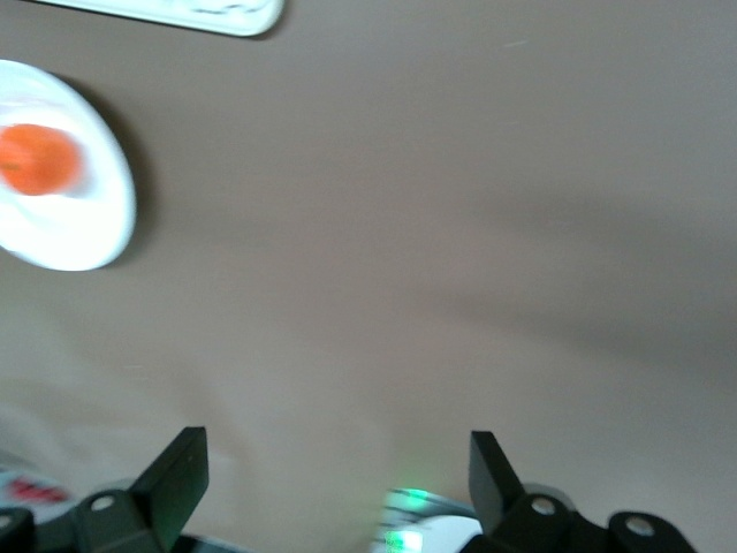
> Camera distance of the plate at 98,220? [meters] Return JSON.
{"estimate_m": 0.513}
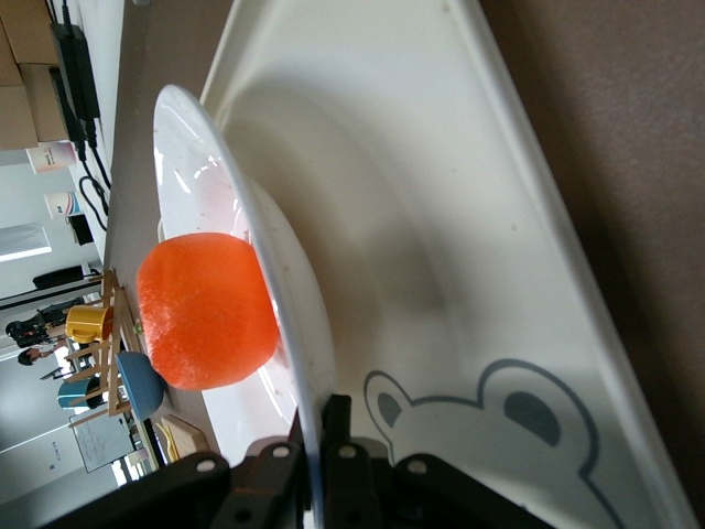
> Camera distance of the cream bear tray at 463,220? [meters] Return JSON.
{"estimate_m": 0.113}
